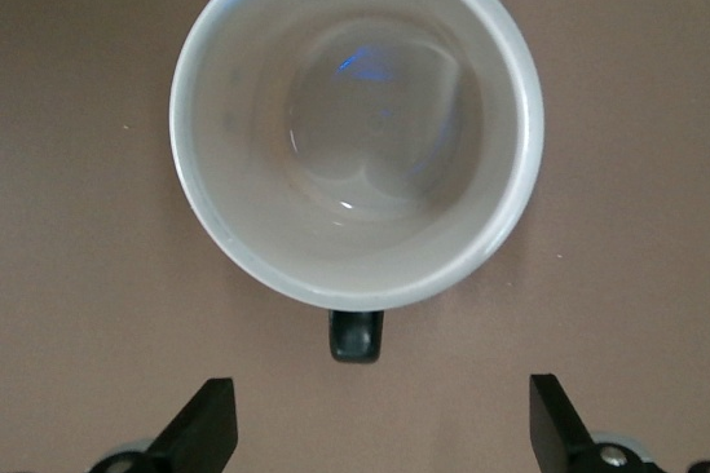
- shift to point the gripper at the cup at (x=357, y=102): left: 1.3 cm / up: 9.5 cm
